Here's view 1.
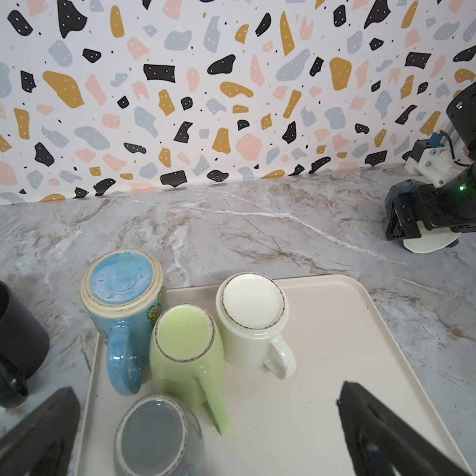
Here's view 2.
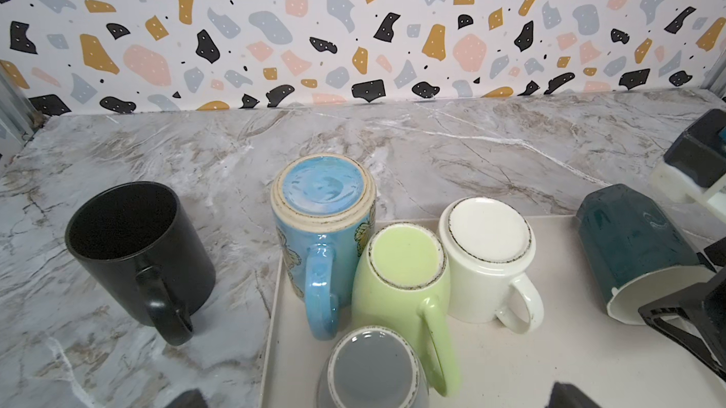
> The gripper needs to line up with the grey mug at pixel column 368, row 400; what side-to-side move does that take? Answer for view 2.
left by 0.006m
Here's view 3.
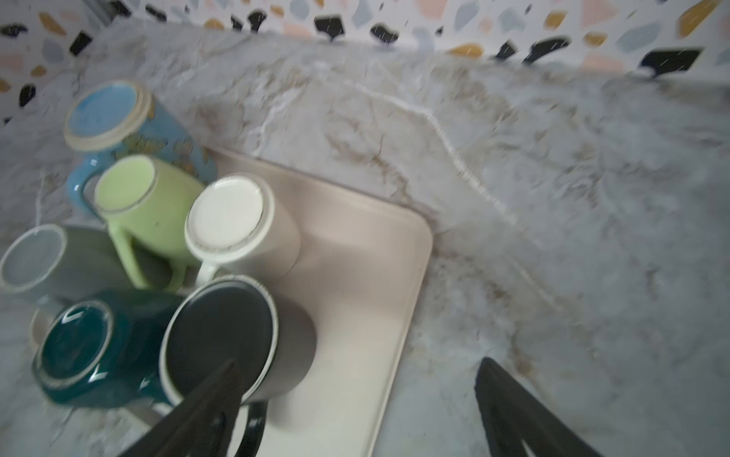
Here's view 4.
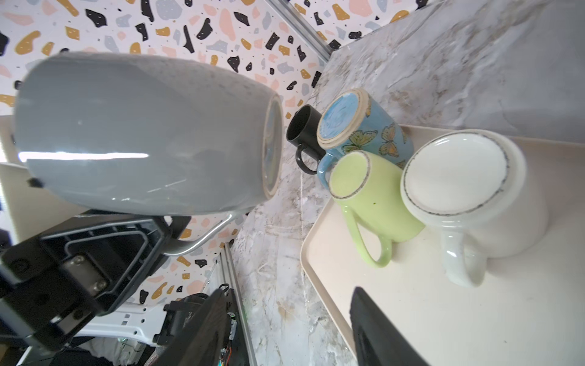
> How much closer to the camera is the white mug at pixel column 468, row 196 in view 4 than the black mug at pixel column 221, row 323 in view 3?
0.024m
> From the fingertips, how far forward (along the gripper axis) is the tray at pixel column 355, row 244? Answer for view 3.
0.183m
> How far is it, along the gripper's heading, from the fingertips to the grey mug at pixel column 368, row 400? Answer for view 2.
0.060m
